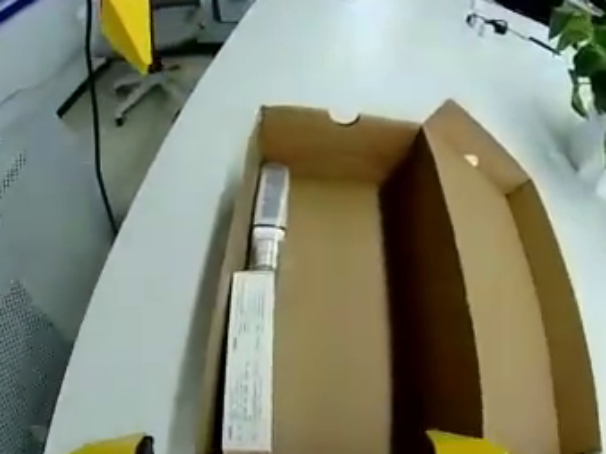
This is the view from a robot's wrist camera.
What distance separates the surface at (38, 99) from the camera? Answer in inches. -> I'd estimate 10.1 inches.
Is the surface at (545, 417) nearer than 6 inches to the camera or not? -> no
What's the range from the camera to the surface at (461, 307)? Answer in inches. -> It's 8.9 inches away.
Give me the range from the camera to the surface at (33, 357). Answer in inches. -> That's 9.9 inches.
What distance is the surface at (597, 390) from the camera at? Answer in inches. -> The surface at (597, 390) sits about 10.6 inches away.
